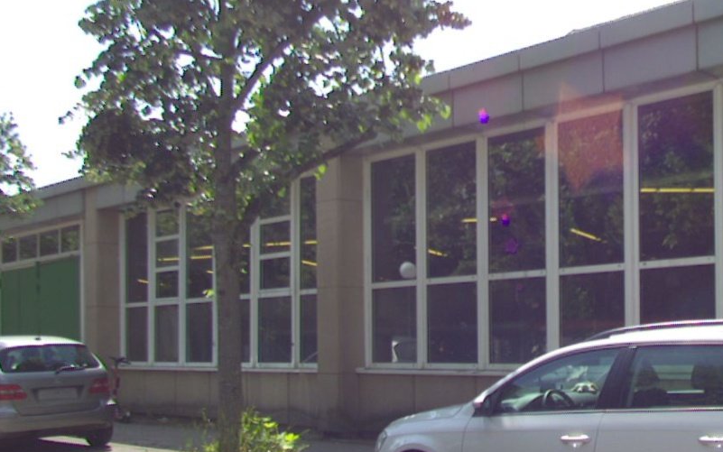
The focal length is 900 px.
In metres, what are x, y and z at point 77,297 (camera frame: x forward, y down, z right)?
(20.81, 1.56, -6.01)

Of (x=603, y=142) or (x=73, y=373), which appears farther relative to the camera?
(x=603, y=142)

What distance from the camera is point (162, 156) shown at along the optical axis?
11251 mm

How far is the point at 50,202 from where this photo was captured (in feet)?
67.8

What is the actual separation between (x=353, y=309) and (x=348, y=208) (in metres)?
1.44

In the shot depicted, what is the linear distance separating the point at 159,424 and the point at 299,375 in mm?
3235

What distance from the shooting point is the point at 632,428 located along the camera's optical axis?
16.3 feet

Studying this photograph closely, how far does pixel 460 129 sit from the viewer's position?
12.2 m

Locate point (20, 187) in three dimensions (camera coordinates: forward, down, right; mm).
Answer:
(18071, -618, -6126)

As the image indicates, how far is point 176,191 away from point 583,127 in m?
7.41

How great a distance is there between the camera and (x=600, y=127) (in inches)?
624

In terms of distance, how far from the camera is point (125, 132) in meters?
11.4

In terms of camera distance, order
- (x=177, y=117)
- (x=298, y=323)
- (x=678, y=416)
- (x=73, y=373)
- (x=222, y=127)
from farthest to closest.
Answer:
1. (x=298, y=323)
2. (x=73, y=373)
3. (x=177, y=117)
4. (x=222, y=127)
5. (x=678, y=416)

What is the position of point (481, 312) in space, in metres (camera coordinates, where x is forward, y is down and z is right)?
(11.59, 1.09, 1.56)

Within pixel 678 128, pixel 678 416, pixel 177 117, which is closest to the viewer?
pixel 678 416

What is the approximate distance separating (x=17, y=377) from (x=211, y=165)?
4.72 metres

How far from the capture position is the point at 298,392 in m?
14.4

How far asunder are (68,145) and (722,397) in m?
8.64

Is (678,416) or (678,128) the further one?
(678,128)

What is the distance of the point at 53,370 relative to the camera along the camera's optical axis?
1293cm

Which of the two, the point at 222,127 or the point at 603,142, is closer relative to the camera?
the point at 222,127

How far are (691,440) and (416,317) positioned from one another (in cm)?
791

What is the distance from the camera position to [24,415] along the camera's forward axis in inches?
495
